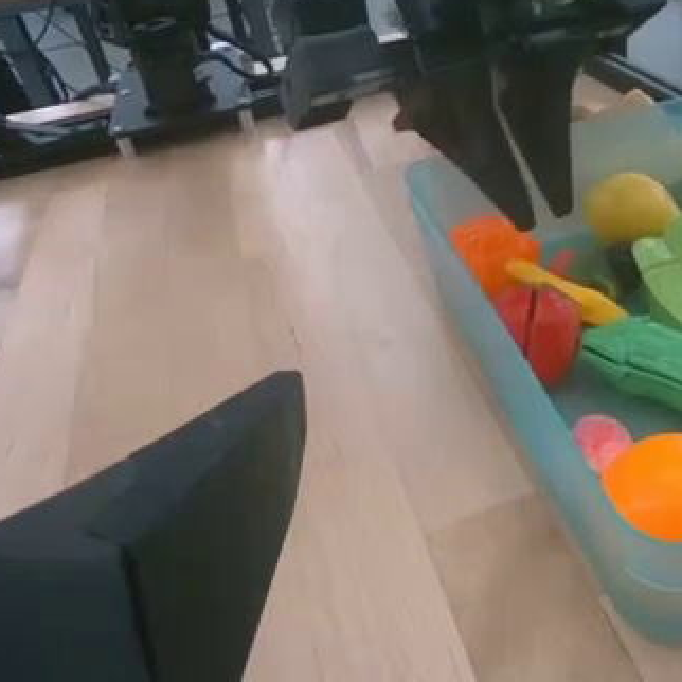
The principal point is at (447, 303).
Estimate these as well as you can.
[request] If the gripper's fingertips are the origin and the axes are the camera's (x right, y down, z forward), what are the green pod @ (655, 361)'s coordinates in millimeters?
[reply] [78, 9, 177]
